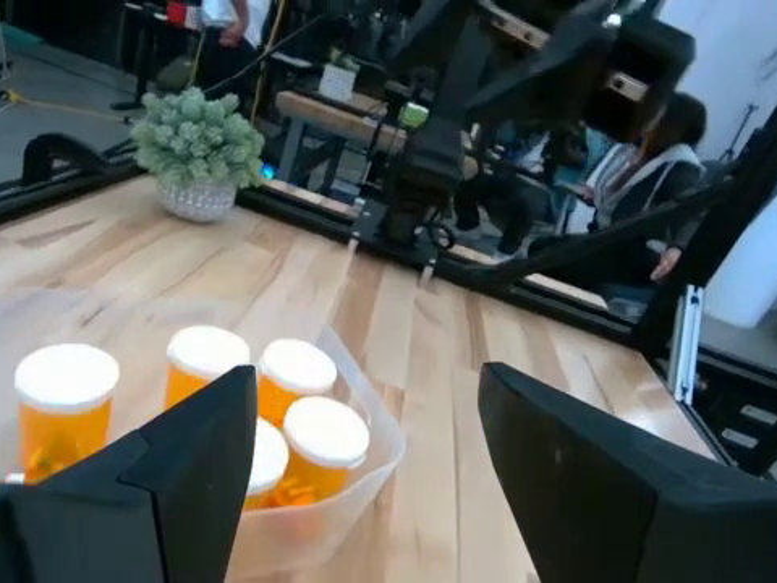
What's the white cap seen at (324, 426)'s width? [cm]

approx. 4.4 centimetres

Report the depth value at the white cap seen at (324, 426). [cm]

approx. 26.8 centimetres

